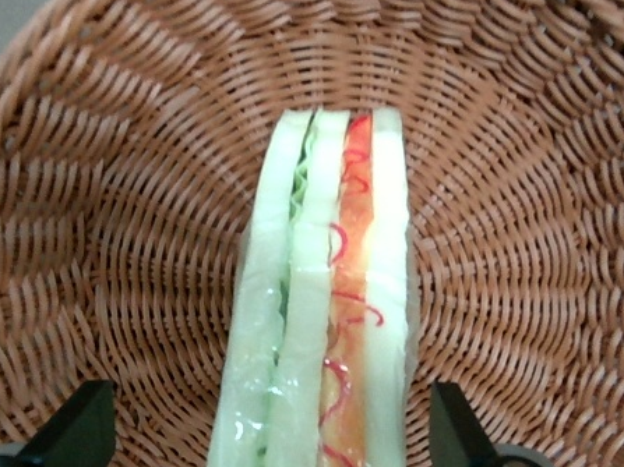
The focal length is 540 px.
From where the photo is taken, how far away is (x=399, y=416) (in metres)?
0.144

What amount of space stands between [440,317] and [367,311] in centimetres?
9.2

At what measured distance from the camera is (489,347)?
0.777 feet

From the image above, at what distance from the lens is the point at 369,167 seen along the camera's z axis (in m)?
0.182

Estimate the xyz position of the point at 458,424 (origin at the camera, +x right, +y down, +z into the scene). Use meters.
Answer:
(0.033, 0.043, 0.124)

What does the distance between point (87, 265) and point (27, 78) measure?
0.084 m

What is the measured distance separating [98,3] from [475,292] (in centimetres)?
18.3

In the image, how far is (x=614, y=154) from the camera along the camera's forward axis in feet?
0.691

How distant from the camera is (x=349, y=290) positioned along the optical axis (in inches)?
6.17

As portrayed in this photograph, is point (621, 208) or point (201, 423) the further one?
point (201, 423)

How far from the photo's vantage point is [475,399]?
0.242m

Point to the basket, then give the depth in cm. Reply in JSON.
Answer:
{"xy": [34, 225], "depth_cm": 21.1}

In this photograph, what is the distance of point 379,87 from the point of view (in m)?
0.223

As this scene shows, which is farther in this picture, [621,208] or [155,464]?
[155,464]

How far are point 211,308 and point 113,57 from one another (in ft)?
0.354

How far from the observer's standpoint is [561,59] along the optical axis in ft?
0.657

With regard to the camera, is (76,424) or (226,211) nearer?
(76,424)

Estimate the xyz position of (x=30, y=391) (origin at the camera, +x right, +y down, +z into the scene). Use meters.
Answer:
(-0.110, 0.062, 0.213)
